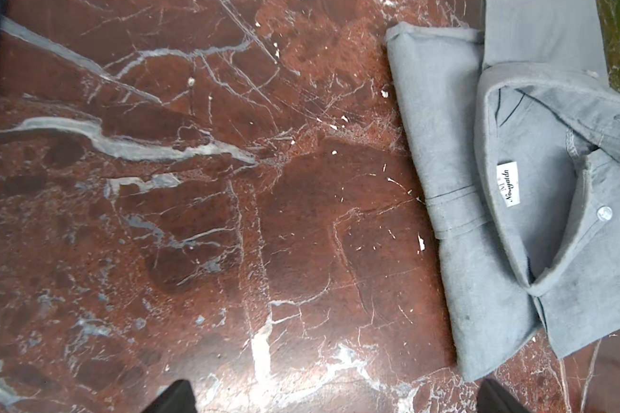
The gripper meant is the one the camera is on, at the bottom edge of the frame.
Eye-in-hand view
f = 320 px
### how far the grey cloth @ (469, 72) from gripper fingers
249 millimetres, roughly.

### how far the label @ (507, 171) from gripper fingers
232 millimetres, roughly.

